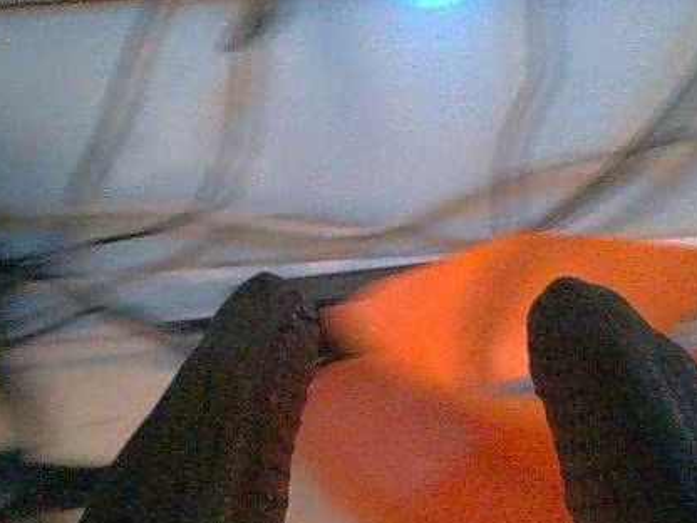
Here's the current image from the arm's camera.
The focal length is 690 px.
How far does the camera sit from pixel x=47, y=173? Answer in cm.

About 41.0 centimeters.

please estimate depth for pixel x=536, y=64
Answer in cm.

Around 39.2 centimeters.

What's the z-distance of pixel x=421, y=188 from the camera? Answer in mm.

About 412 millimeters.

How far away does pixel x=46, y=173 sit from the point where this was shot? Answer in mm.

Estimated at 410 millimeters.

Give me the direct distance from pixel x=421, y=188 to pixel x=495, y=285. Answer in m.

I get 0.113 meters.

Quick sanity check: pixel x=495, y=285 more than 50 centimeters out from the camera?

no

